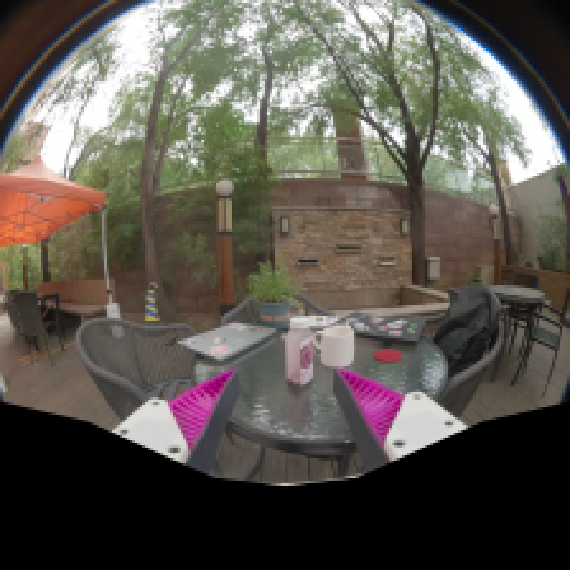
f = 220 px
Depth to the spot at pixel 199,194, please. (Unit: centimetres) About 305 centimetres.
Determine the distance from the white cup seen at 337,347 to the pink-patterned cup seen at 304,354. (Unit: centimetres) About 13 centimetres.
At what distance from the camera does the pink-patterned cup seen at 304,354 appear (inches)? About 19 inches.
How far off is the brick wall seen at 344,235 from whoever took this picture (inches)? About 145 inches.
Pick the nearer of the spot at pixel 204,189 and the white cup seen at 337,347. The white cup seen at 337,347.
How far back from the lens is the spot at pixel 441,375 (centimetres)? About 44 centimetres.
